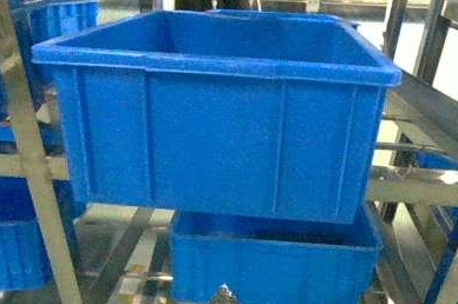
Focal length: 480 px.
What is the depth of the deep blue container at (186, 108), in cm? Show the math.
Physical size ≈ 32.1 cm
Opposite edges: (59, 99), (379, 123)
Size in pixels = √((379 − 59)² + (123 − 99)²) = 321 px
Distance = focal length × physical size ÷ size in pixels = 480 × 32.1 ÷ 321 = 48.0 cm
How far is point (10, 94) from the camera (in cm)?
60.5
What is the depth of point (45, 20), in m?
0.92
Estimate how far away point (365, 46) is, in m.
0.56
